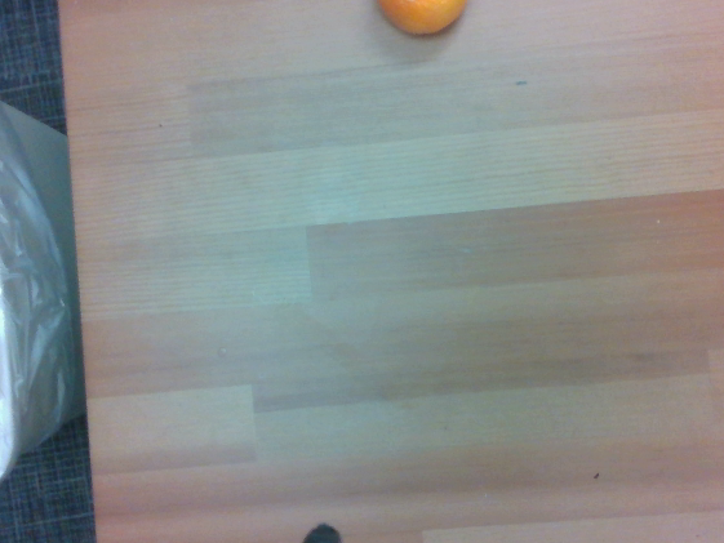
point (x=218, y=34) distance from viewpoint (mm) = 443
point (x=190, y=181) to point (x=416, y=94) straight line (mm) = 136
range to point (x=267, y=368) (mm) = 436
